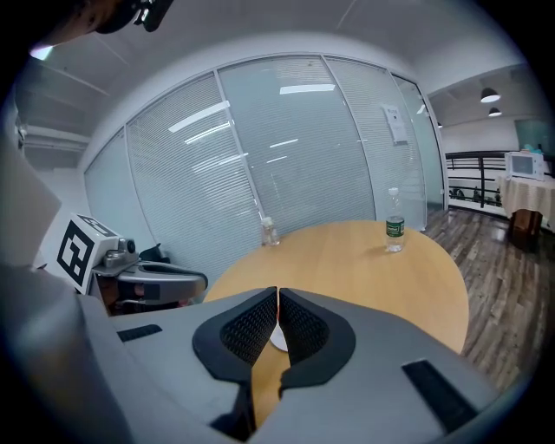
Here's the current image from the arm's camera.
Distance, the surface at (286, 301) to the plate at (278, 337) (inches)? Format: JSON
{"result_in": 10.5}
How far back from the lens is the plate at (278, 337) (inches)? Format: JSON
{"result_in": 9.8}
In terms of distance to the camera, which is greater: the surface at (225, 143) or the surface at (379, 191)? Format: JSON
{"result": "surface at (379, 191)"}
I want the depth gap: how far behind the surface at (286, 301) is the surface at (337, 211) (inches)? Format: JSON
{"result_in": 39.4}
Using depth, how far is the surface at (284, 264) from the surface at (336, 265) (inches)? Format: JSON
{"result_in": 9.0}
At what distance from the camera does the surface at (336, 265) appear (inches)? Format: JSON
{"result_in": 17.7}
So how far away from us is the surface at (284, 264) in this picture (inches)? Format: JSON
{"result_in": 22.9}
